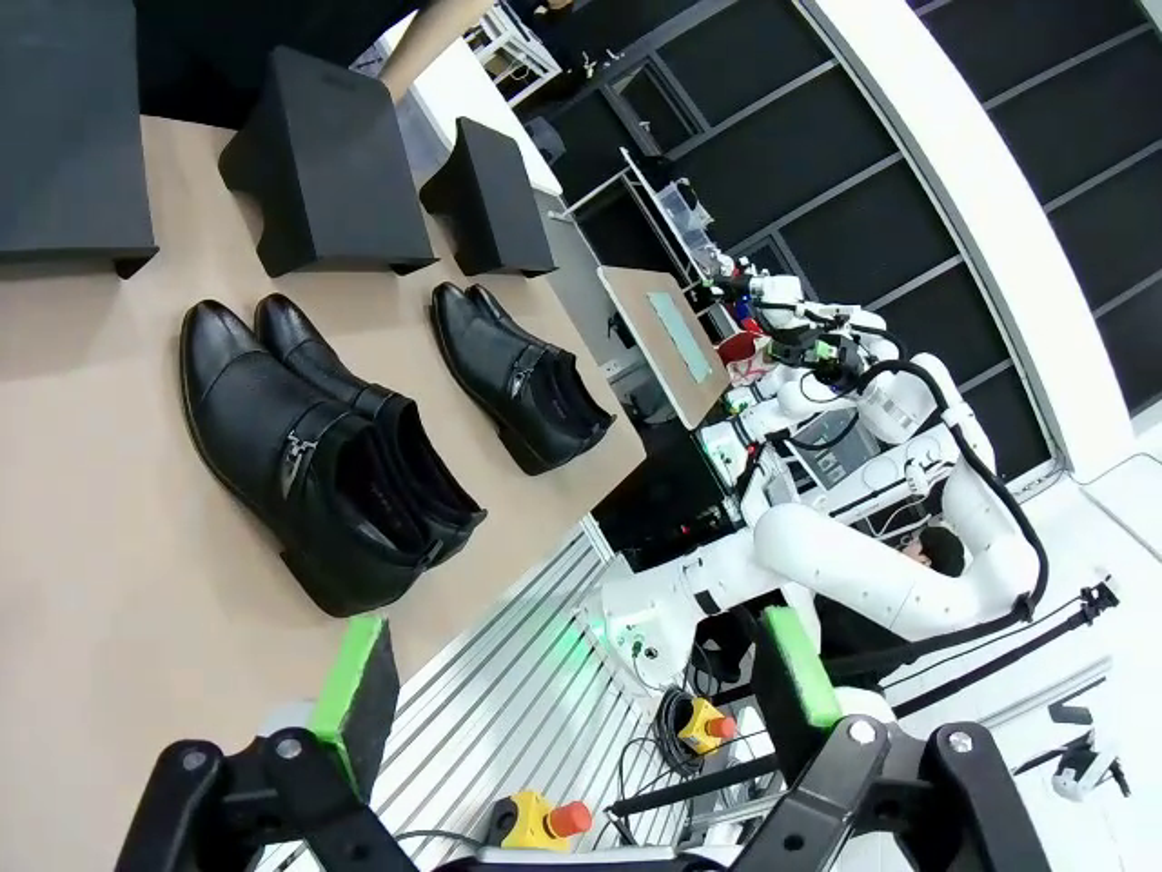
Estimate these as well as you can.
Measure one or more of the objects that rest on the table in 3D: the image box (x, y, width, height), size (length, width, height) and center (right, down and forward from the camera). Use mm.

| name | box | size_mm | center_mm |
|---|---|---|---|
| black leather shoe | [180, 300, 248, 318] | [257, 60, 96] | [-211, 9, 431] |

